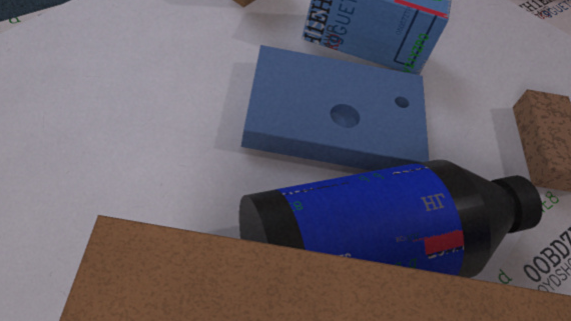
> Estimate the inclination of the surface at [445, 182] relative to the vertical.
78°.
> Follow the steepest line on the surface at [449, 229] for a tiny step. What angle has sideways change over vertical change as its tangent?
60°.
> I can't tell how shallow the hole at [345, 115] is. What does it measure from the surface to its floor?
0.008 m.
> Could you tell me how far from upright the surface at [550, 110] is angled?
90°.
